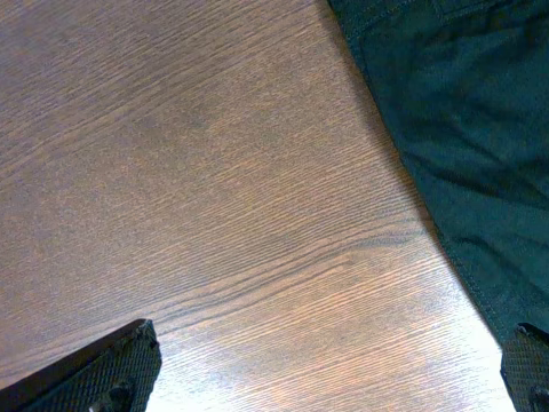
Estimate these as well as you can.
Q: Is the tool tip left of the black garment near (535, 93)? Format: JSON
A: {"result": true}
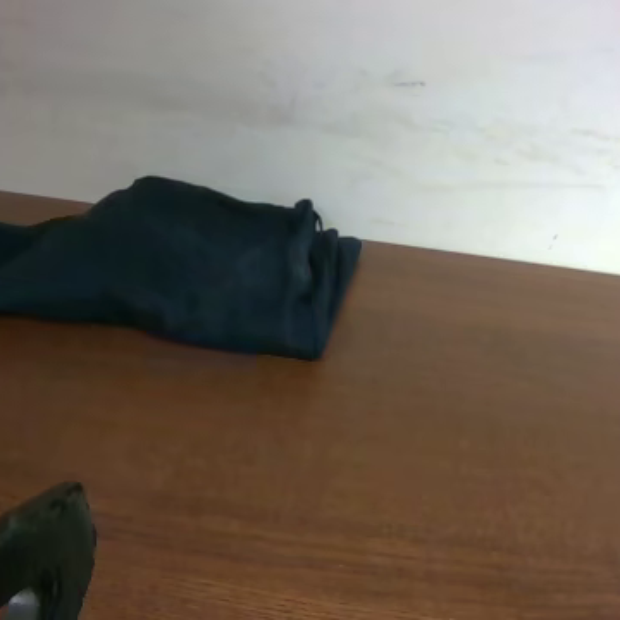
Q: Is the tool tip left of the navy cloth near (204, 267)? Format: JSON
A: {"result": false}
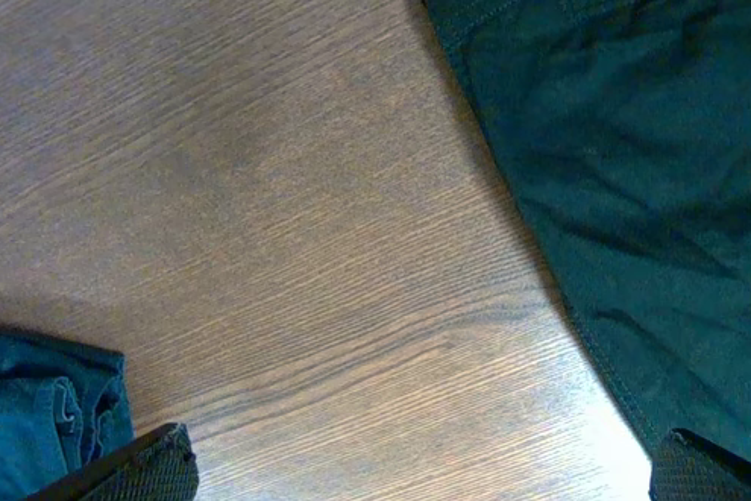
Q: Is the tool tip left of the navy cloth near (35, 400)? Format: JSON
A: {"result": false}
